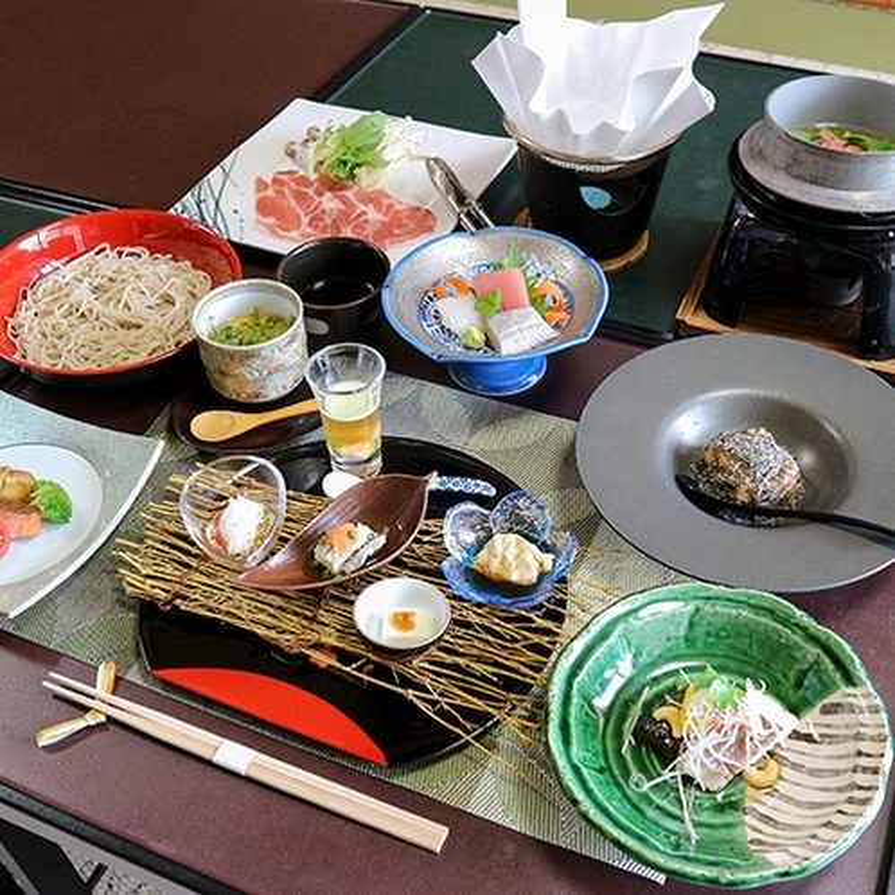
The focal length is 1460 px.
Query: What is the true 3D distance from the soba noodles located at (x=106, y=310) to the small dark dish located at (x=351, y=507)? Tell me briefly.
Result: I get 27.1 centimeters.
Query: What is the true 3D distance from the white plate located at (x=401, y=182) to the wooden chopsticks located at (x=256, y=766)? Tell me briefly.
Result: I get 54.1 centimeters.
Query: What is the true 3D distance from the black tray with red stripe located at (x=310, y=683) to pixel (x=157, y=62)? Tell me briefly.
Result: I get 77.1 centimeters.
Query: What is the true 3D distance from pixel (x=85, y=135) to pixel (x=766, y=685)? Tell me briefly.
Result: I get 78.3 centimeters.
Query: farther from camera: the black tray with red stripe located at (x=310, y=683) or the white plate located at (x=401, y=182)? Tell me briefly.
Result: Probably the white plate.
